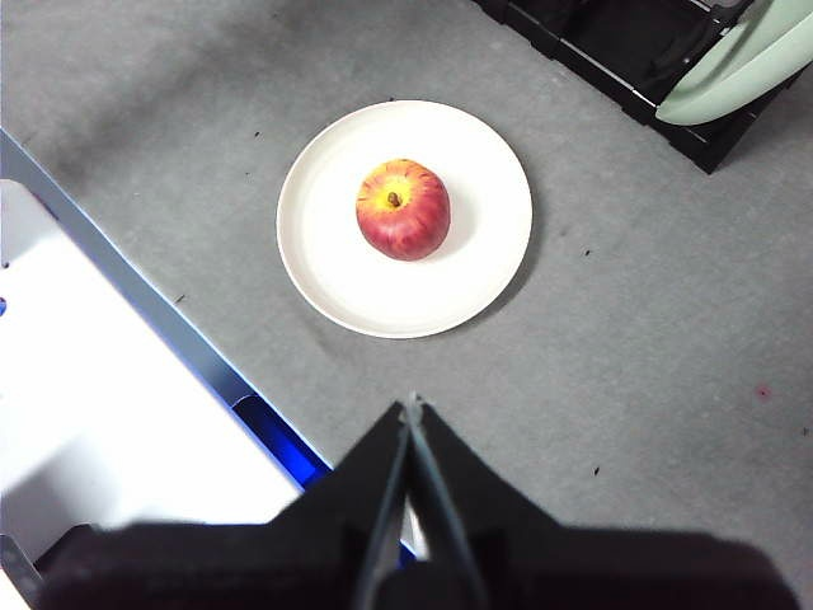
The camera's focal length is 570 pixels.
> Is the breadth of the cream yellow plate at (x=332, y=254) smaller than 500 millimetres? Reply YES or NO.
YES.
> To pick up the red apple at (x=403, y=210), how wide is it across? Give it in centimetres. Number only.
6.8
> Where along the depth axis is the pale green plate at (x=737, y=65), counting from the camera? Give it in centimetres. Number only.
33.4
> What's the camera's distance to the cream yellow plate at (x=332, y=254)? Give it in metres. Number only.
0.462
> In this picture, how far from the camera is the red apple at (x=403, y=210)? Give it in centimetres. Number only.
40.6
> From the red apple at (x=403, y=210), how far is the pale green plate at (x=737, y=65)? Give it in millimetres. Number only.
221
